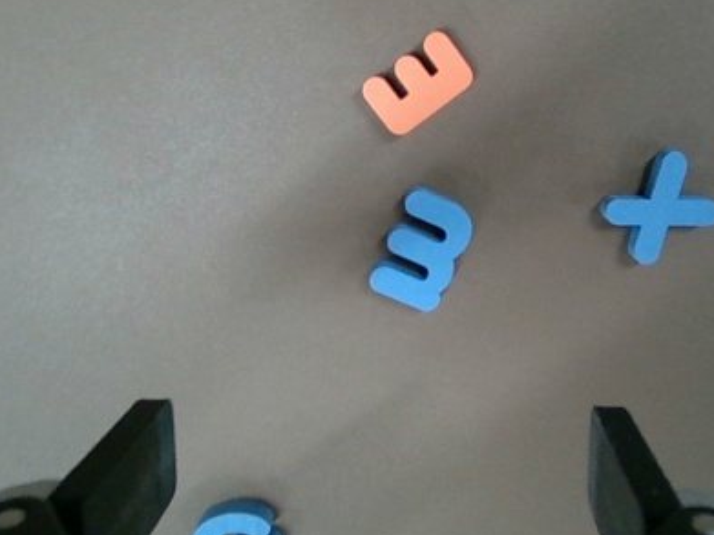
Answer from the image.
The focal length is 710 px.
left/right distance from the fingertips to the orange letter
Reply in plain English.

It comes to 10 millimetres right.

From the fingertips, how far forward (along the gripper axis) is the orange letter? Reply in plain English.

Roughly 64 millimetres ahead of the tips.

